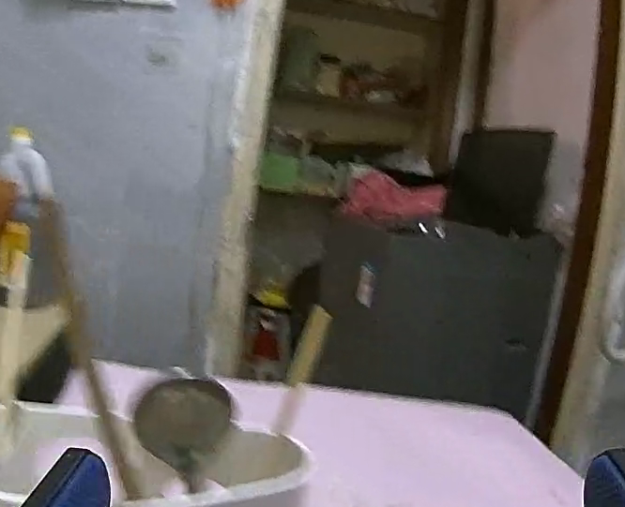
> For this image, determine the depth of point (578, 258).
109.0 centimetres.
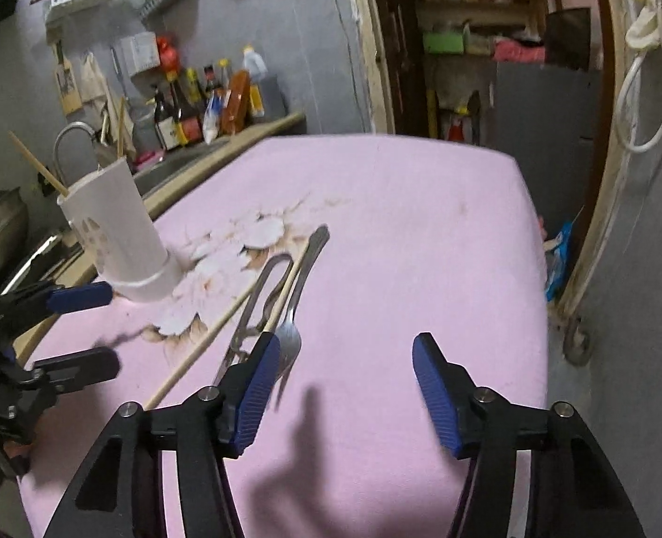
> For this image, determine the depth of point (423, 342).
11.0 centimetres.
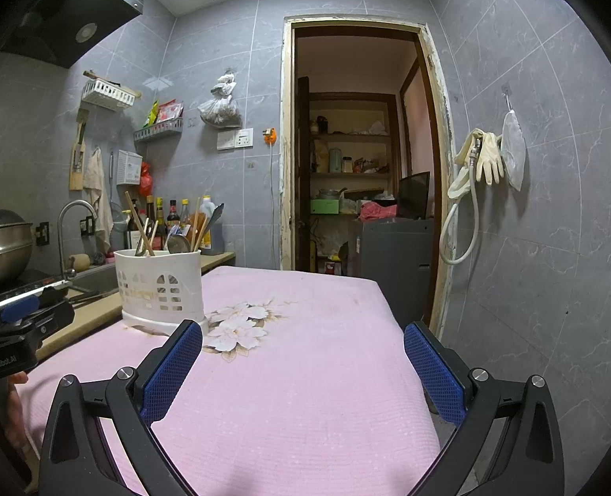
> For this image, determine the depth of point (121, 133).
81.4 centimetres.
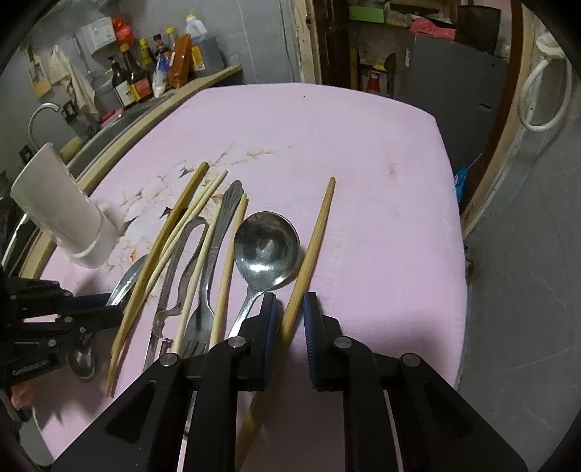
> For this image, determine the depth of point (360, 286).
12.7 centimetres.
